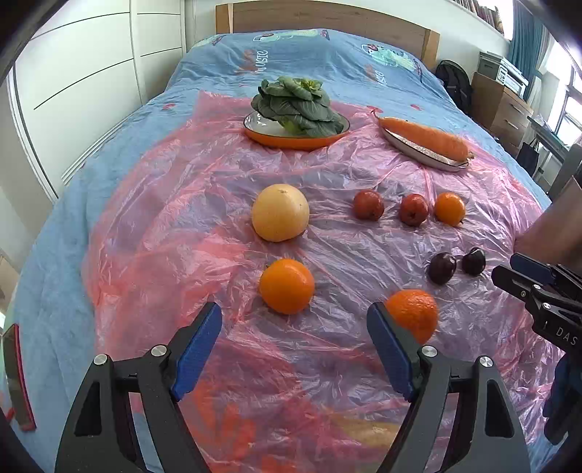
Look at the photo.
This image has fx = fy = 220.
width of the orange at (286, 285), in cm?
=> Probably around 3.7 cm.
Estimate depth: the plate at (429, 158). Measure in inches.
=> 11.1 in.
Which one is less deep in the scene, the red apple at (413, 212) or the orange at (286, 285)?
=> I'd say the orange.
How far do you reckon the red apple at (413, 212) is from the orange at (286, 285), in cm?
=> ~15.5 cm
